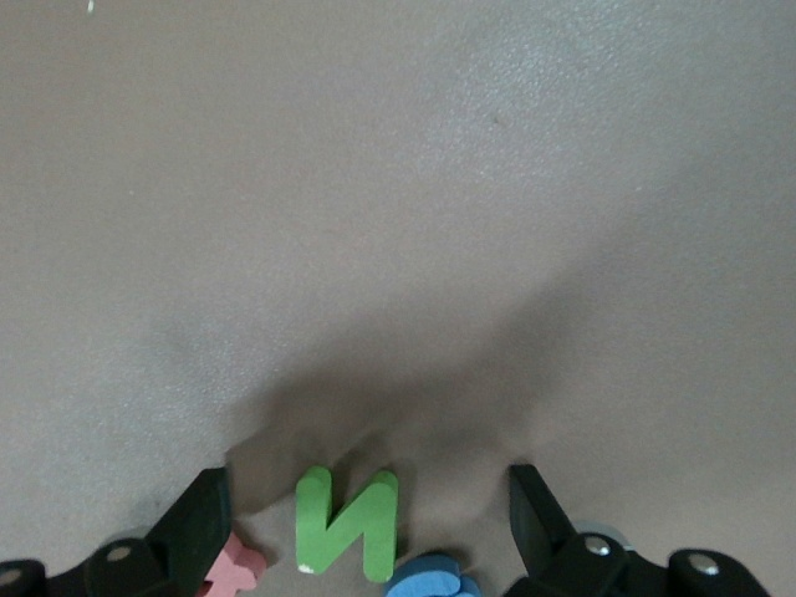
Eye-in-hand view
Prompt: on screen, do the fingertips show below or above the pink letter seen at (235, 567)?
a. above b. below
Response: a

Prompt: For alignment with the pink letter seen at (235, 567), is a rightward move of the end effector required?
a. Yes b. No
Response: b

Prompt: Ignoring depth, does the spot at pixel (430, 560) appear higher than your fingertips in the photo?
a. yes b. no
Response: b

